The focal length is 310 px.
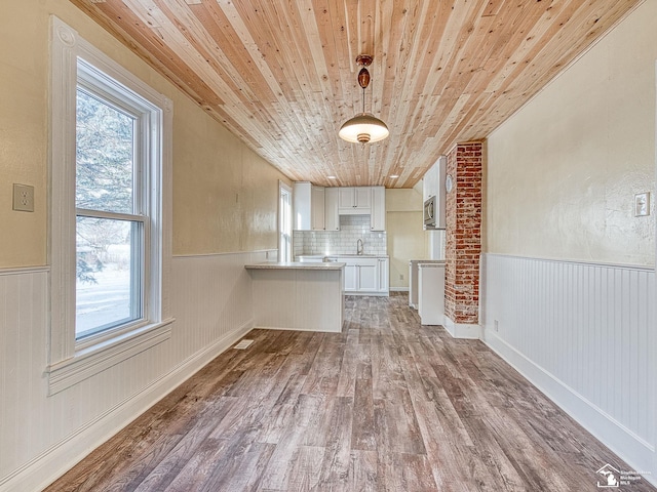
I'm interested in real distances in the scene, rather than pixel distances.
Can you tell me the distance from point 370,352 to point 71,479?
258cm

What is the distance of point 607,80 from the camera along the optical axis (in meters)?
1.90

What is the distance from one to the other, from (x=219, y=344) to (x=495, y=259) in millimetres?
3206

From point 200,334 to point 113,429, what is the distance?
1.15 m

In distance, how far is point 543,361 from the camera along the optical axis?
258cm

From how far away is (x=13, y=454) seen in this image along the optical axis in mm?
1412

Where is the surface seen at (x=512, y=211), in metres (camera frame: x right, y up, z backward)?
(1.85, 0.35, -3.16)

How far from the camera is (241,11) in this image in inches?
68.0

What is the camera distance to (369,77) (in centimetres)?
229

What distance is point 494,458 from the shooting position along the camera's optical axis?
174 cm

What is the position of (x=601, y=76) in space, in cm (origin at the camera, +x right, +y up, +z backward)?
(169, 105, -195)

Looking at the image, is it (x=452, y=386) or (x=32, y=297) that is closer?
(x=32, y=297)

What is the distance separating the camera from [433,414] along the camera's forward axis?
219 cm

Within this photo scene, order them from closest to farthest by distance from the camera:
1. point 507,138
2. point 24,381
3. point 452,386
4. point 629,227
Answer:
point 24,381 < point 629,227 < point 452,386 < point 507,138

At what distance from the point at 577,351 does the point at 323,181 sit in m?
5.22

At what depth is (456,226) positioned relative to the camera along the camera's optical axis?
396cm

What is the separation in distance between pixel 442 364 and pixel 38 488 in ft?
9.82

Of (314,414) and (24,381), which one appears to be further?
(314,414)

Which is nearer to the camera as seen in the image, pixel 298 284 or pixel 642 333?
pixel 642 333

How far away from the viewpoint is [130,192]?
2273 mm

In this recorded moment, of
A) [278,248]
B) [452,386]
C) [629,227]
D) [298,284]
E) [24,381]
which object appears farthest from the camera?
[278,248]

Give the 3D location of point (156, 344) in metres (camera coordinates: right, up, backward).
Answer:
(-1.32, -0.76, -2.40)

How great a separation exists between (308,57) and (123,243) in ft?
5.95
